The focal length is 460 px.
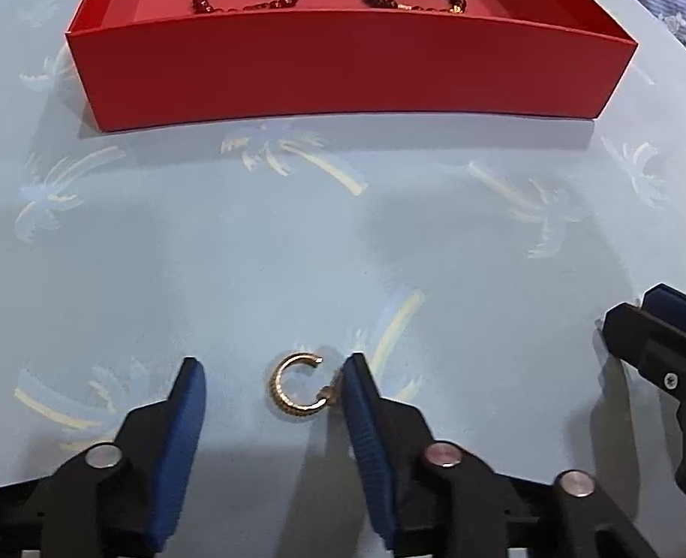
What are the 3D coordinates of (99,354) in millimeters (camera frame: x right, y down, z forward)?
(-70, 23, 121)

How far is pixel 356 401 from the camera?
0.106 meters

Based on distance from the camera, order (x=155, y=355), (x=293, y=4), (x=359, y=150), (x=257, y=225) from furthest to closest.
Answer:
(x=293, y=4)
(x=359, y=150)
(x=257, y=225)
(x=155, y=355)

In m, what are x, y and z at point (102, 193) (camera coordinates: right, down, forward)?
(-0.085, -0.030, 0.147)

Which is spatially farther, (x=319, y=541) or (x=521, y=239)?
(x=521, y=239)

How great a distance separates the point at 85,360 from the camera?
11.9 cm

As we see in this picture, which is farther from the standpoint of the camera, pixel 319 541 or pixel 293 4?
pixel 293 4

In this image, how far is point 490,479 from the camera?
2.97 inches

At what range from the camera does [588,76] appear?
176 mm

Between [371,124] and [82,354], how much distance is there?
13.6 cm

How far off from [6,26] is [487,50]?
0.906 feet

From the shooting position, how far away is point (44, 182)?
14.6 centimetres

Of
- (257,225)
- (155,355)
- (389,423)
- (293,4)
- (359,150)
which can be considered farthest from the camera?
(293,4)

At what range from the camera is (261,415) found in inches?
4.74

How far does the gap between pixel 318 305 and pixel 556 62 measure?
5.65 inches

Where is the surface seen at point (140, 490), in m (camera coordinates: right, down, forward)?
(-0.034, 0.038, 0.069)

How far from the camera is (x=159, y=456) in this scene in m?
0.077

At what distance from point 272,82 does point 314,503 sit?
0.140 m

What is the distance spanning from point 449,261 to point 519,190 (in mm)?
49

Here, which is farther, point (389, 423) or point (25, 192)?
point (25, 192)

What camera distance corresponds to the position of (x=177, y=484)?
0.081 metres

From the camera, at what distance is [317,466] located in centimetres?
11.6

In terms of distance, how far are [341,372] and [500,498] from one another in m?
0.066
